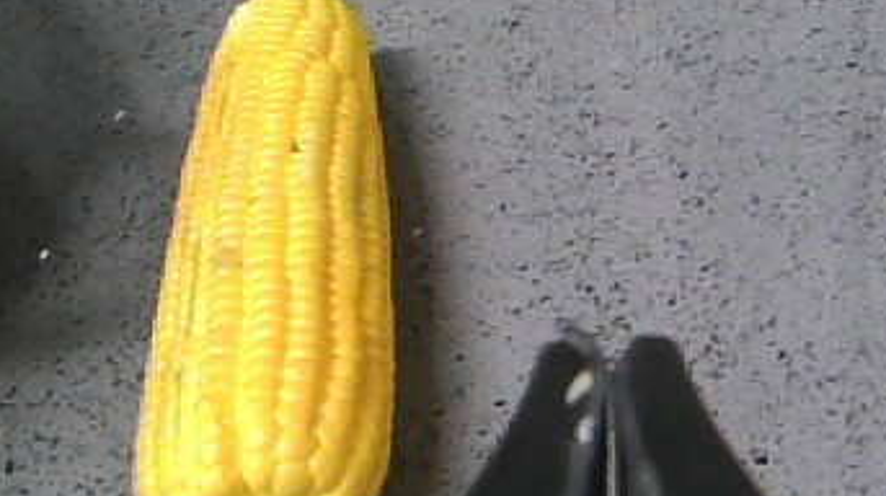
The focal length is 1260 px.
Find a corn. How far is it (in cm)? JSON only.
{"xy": [264, 437], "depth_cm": 24.0}
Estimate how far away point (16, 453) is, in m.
0.30
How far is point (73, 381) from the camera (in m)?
0.31
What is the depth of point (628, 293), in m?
0.31
